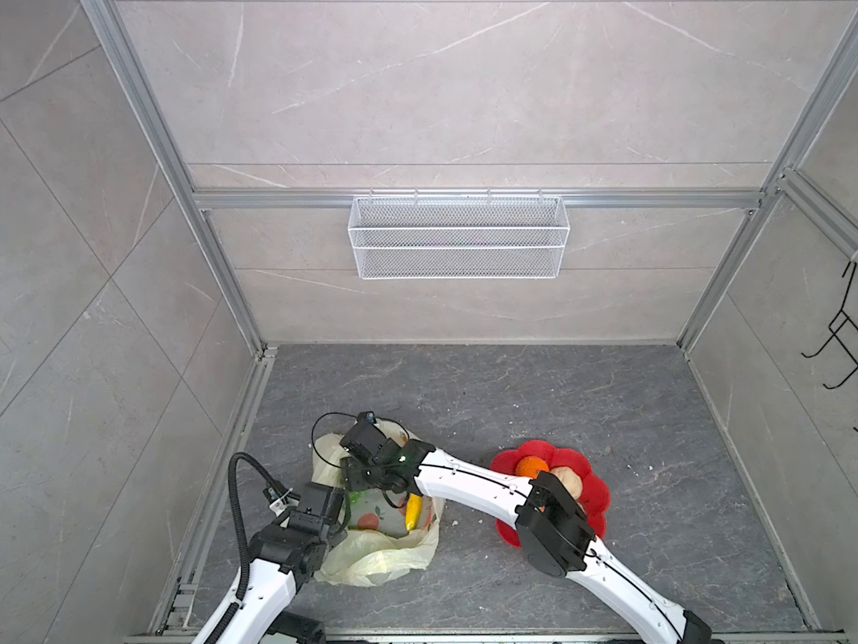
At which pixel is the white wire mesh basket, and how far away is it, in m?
(387, 243), 0.952 m
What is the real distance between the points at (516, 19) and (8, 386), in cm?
89.3
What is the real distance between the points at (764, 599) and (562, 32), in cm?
104.6
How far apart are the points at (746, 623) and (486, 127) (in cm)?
101.0
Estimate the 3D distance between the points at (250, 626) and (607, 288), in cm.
101.6
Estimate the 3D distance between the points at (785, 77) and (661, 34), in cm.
24.8
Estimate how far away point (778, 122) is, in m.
0.836
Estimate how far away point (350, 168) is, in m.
0.895
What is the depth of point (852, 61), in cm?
74.0
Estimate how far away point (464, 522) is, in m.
0.919
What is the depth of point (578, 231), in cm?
100.5
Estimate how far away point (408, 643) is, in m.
0.786
